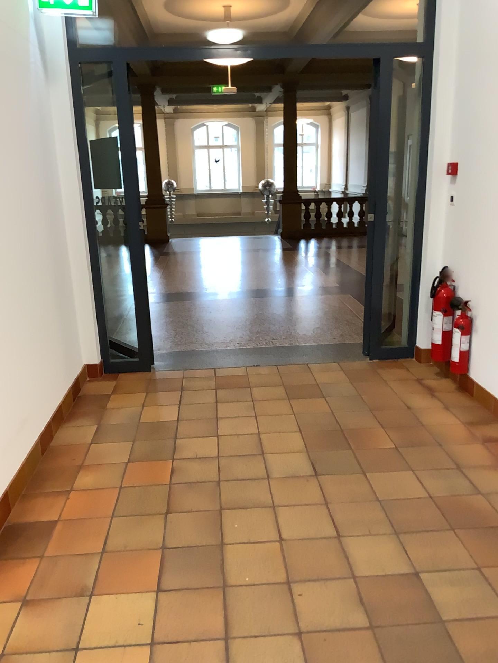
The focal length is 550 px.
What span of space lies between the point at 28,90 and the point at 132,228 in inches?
48.9

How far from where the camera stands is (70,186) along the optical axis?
12.9 feet

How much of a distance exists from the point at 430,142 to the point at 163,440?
287cm

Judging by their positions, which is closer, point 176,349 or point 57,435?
point 57,435

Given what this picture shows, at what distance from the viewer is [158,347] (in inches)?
193

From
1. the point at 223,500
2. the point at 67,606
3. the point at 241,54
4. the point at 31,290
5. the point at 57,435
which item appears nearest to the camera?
the point at 67,606

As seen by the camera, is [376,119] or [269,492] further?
[376,119]

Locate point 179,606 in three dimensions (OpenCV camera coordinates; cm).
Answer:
(-25, 103, 202)

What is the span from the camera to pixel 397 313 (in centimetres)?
447

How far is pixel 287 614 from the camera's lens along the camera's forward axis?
197cm

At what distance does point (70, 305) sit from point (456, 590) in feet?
9.81

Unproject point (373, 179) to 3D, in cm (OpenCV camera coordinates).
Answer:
(94, -109, 414)

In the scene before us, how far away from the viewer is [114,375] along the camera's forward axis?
14.0 feet

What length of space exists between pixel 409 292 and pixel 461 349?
79 cm

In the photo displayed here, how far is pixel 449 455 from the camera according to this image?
119 inches

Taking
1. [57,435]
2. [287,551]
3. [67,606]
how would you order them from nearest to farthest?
1. [67,606]
2. [287,551]
3. [57,435]

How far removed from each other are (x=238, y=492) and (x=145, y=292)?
204 cm

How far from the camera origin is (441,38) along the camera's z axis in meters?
3.85

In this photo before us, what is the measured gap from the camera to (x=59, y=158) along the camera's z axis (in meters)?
3.82

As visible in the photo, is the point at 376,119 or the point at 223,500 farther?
the point at 376,119

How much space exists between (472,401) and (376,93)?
2.28 m

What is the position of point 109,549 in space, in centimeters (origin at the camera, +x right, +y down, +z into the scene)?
(-59, 95, 233)

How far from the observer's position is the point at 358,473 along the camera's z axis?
2869 mm
